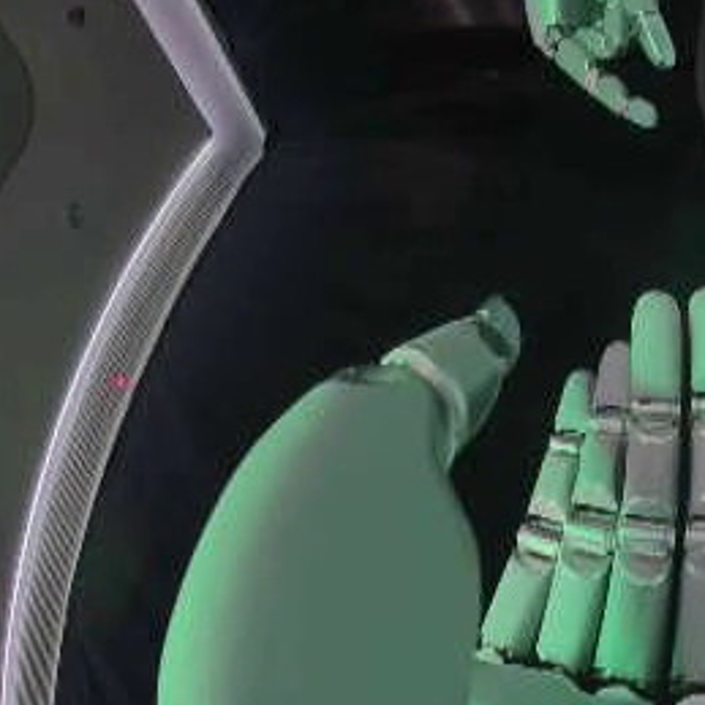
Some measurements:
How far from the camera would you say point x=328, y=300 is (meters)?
Around 0.926 meters.
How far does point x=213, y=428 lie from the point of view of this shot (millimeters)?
Around 928 millimeters.
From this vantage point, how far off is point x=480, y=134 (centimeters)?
Around 96.8 centimeters.
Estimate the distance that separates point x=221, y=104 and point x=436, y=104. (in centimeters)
Around 94.3 centimeters.
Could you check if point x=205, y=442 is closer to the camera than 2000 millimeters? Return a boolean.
True
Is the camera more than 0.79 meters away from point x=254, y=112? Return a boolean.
True
